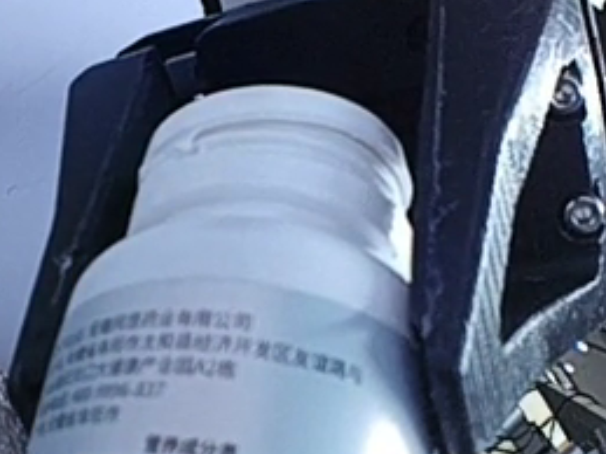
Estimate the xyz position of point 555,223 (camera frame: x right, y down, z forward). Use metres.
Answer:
(0.043, -0.001, 0.132)

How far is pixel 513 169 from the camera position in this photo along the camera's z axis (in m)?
0.101

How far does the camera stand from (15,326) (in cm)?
68.1

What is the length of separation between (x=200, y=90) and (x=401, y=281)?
7.5 centimetres

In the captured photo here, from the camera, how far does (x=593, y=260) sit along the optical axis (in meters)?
0.132

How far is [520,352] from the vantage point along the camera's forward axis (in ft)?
0.334

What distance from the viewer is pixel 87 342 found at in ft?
0.265

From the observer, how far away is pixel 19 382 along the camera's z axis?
0.340 feet

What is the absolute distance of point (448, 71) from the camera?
109 millimetres

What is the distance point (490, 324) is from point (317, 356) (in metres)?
0.024

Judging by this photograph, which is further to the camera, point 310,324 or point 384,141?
point 384,141

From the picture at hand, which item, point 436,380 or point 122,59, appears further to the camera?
point 122,59

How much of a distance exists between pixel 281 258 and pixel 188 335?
0.013m

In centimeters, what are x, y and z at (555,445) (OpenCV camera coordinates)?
(32.3, 26.1, 95.1)

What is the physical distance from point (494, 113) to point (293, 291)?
4.0 cm

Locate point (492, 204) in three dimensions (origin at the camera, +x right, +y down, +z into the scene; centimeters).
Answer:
(2.2, -0.3, 9.4)

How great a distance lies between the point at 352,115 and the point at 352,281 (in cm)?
2.9

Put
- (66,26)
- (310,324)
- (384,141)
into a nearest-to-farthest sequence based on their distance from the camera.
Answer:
(310,324)
(384,141)
(66,26)

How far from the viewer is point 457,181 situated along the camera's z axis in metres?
0.096

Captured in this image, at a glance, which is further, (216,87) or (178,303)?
(216,87)

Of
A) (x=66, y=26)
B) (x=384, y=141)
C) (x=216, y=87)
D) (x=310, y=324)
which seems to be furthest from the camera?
(x=66, y=26)

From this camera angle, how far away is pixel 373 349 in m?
0.081
